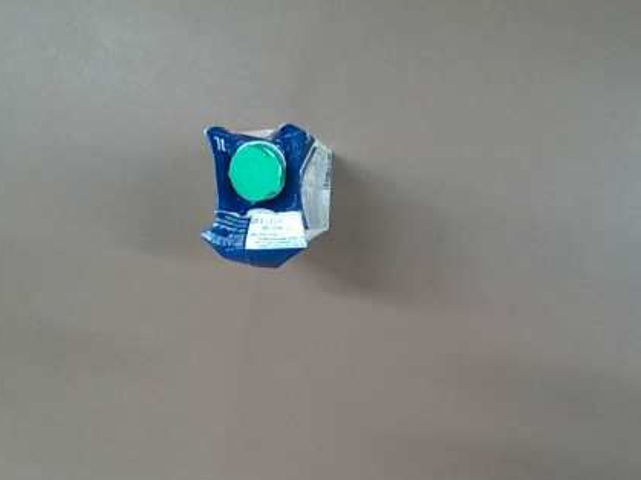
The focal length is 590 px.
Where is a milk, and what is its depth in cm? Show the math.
Position in the image: (263, 193)
Endpoints: (264, 267), (270, 131)
Span in the image = sqrt((270 - 264)**2 + (267 - 131)**2) = 136 px
Real span ~ 8.2 cm
Depth = focal length * real span / span in the image = 590 * 8.2 / 136 = 35.6 cm
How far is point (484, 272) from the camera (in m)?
0.54
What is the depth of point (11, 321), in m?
0.57
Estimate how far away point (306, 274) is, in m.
0.55
